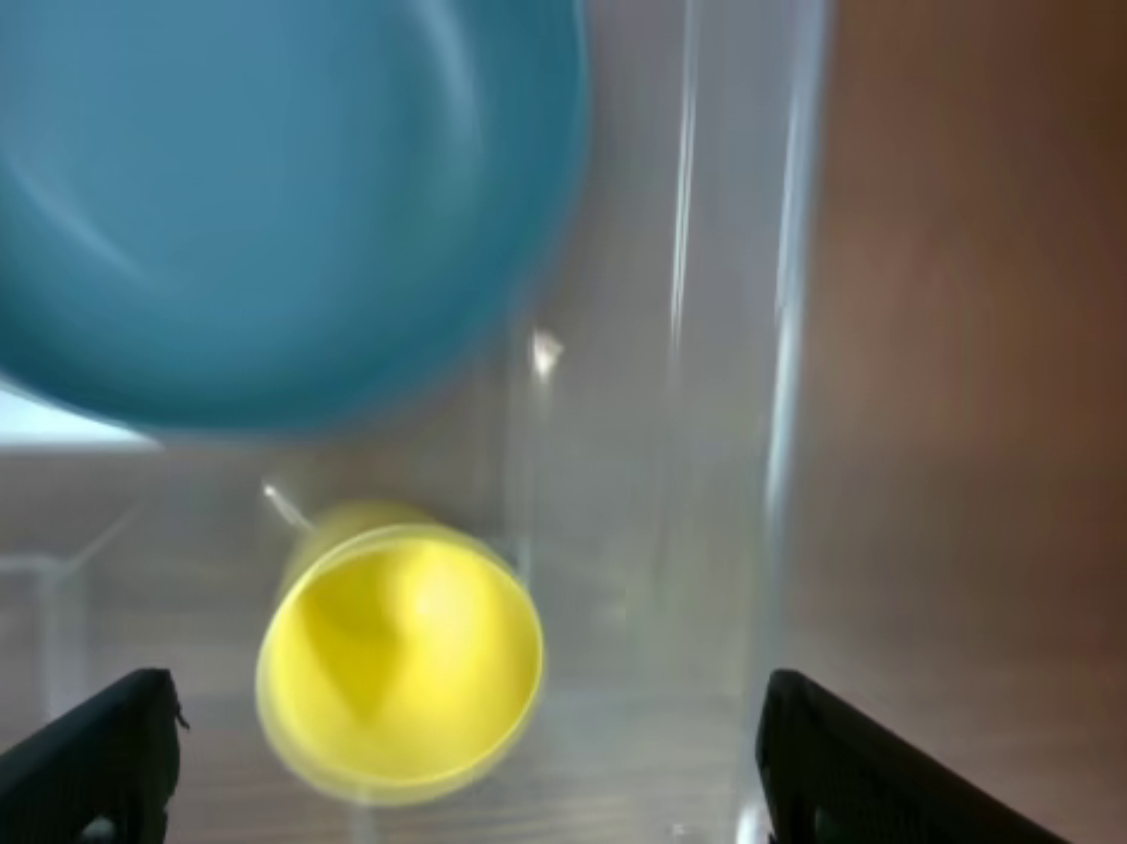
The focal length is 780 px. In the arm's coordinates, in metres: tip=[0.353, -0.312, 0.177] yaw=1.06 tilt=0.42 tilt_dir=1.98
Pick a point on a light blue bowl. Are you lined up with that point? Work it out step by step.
Light blue bowl: pixel (214, 202)
Going straight down, the gripper lands at: (333, 462)
Error right in the picture ≈ -0.036 m
Error up in the picture ≈ 0.082 m
Picture right, in the arm's axes = (cos(yaw), sin(yaw)) = (cos(1.06), sin(1.06)) = (0.489, 0.872)
Picture up, in the arm's axes = (-sin(yaw), cos(yaw)) = (-0.872, 0.489)
Move = error right * picture right + error up * picture up = -0.036 * (0.489, 0.872) + 0.082 * (-0.872, 0.489) = (-0.089, 0.009) m
New position = tip + move = (0.353, -0.312) + (-0.089, 0.009) = (0.264, -0.303) m
Length of the move = sqrt((-0.089)^2 + 0.009^2) = 0.089 m
Lined up (within 0.02 m)? 0.089 >= 0.02, so no
